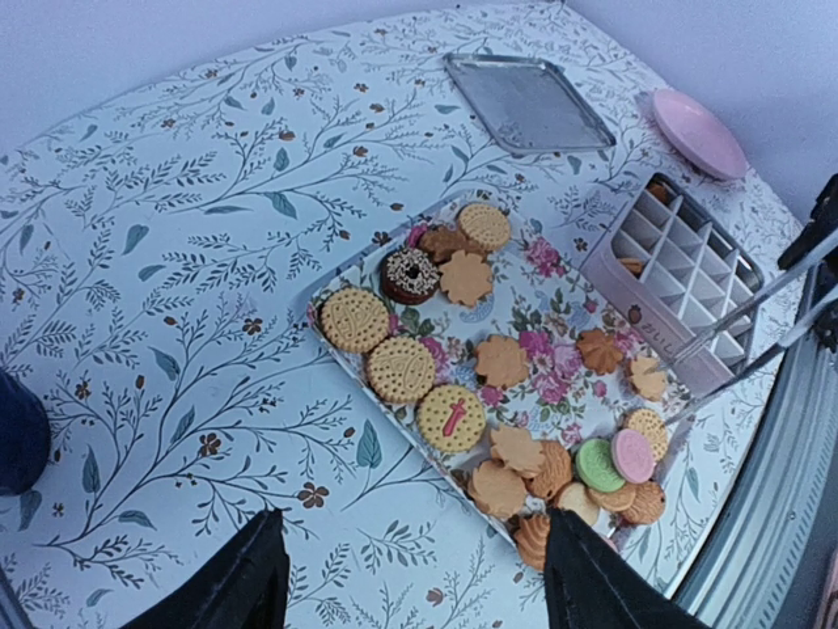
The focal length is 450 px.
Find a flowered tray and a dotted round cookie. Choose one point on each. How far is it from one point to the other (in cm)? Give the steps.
Flowered tray: at (540, 304), depth ≈ 36.9 cm
Dotted round cookie: at (354, 317), depth ≈ 31.3 cm
Gap in the image plane ≈ 14.9 cm
Depth gap = 36.9 - 31.3 = 5.6 cm
Total distance = sqrt(gap in the image plane^2 + depth gap^2) = sqrt(14.9^2 + 5.6^2) = 15.9 cm
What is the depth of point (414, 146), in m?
0.428
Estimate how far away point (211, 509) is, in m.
0.245
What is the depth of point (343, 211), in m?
0.372
